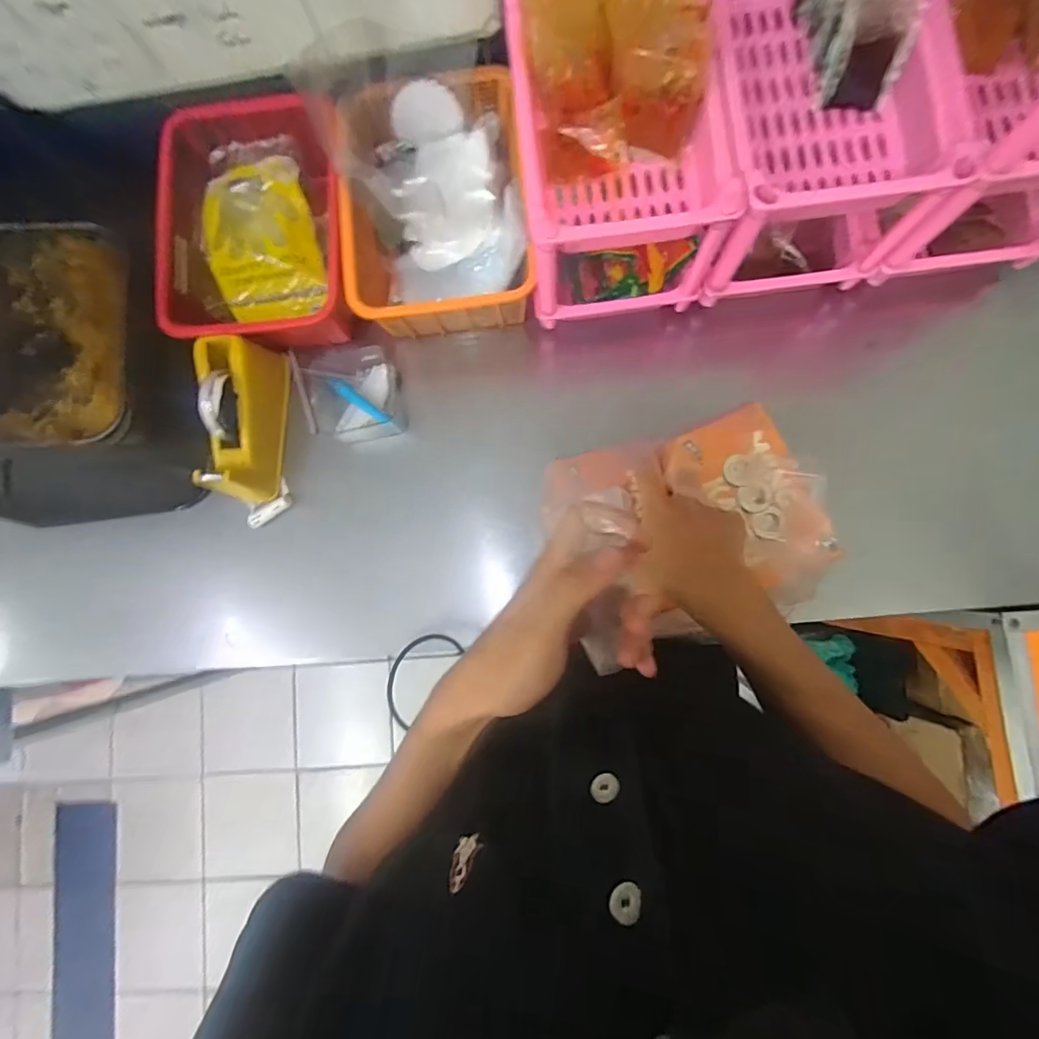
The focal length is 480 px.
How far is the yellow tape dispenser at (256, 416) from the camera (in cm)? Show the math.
Edges: (241, 338), (241, 503)
Real size ~ 20.9 cm
Size in the image = 503 - 338 = 165 px
Depth = focal length * real size / size in the image = 480 * 20.9 / 165 = 60.8 cm
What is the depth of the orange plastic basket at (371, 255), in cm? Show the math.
Edges: (462, 73), (462, 332)
Real size ~ 32.6 cm
Size in the image = 332 - 73 = 259 px
Depth = focal length * real size / size in the image = 480 * 32.6 / 259 = 60.4 cm
